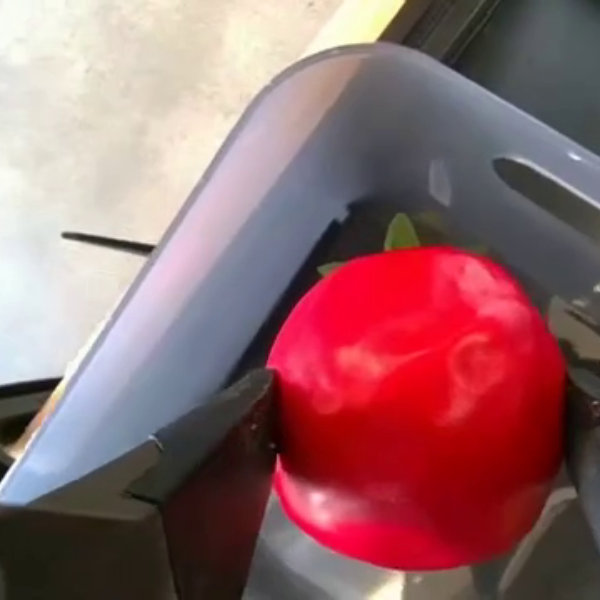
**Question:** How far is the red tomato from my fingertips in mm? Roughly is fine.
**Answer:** 21 millimetres

